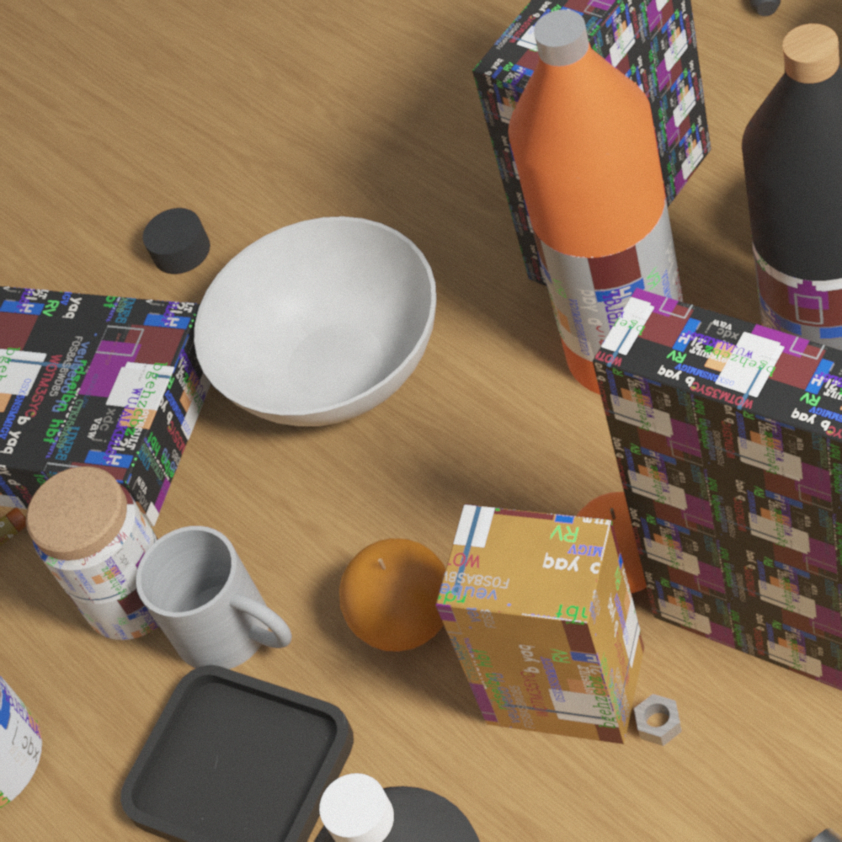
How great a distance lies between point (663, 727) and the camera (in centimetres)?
115.8

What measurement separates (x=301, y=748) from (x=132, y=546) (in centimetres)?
17.1

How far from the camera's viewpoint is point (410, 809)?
0.877 m

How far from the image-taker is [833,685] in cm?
116.1

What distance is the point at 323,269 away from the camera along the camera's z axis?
1412 millimetres

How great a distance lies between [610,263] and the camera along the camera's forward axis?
120.2 centimetres

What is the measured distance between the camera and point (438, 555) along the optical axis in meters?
1.280

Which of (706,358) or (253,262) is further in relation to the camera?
(253,262)

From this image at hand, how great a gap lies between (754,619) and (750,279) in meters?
0.310

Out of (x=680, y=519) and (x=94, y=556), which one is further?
(x=94, y=556)

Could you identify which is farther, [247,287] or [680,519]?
[247,287]

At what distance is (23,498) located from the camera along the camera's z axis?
4.480ft

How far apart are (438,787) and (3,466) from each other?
0.392 metres

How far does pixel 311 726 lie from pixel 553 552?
24.0cm

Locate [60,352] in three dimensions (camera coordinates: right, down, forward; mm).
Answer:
(-263, -50, 1380)

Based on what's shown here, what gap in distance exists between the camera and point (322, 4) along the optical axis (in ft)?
5.330

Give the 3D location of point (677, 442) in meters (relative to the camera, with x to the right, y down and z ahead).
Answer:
(0.138, 0.012, 1.017)
